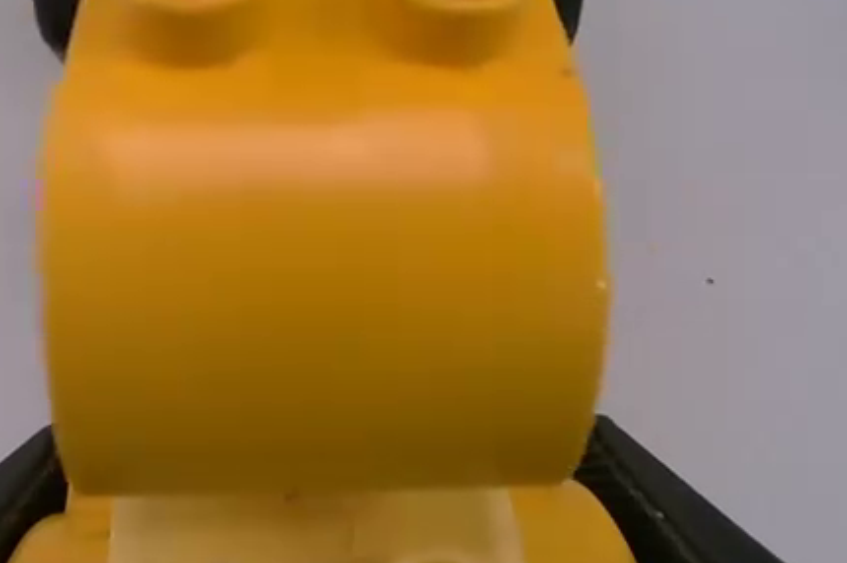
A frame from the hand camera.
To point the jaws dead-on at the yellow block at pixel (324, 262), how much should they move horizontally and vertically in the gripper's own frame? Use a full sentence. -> Lining the jaws up with the yellow block at pixel (324, 262) requires a translation of 0.0 cm left and 4.9 cm up.
